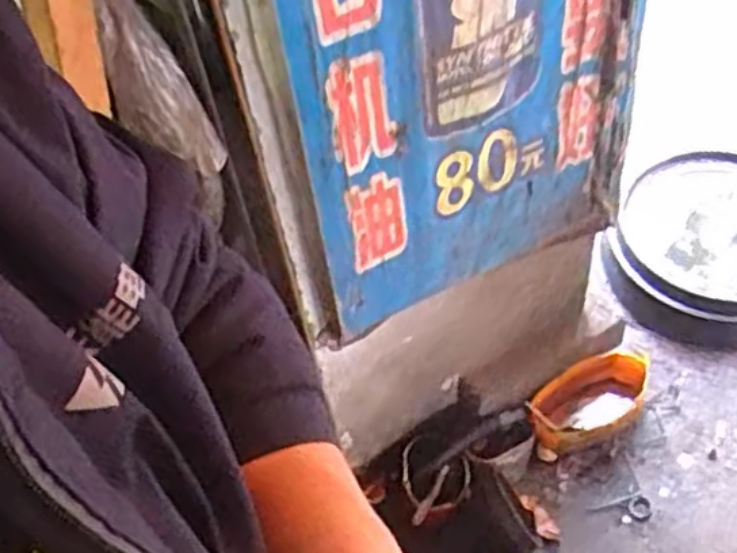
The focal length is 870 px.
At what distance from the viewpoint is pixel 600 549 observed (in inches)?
56.64

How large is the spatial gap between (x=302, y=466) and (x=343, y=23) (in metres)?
0.59

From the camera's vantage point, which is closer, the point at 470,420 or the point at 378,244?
the point at 378,244

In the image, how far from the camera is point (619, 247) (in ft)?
5.30

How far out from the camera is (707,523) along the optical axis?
56.47 inches

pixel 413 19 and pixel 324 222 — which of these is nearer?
pixel 413 19

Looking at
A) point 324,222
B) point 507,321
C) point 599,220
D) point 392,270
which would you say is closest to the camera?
point 324,222

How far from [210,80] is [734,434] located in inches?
44.15

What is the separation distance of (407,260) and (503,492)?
20.52 inches

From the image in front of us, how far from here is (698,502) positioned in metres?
1.46

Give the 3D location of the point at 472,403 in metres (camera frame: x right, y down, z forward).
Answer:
(0.174, 0.213, 1.455)

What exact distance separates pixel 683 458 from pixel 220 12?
111.9 centimetres

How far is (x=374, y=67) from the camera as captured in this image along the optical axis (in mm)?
894

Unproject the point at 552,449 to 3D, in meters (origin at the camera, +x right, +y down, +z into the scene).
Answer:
(0.323, 0.304, 1.517)

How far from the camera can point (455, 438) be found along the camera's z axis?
146.3 centimetres

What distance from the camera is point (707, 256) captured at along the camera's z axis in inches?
67.24

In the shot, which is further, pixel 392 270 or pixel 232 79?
pixel 392 270

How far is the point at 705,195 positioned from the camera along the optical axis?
171.6cm

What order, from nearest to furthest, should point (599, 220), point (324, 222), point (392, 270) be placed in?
point (324, 222) < point (392, 270) < point (599, 220)

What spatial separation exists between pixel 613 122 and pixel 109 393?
99.0 centimetres

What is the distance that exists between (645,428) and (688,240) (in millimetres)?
441

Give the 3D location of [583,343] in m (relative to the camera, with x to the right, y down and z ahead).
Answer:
(0.372, 0.116, 1.490)

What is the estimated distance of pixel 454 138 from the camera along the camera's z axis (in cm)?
102.7
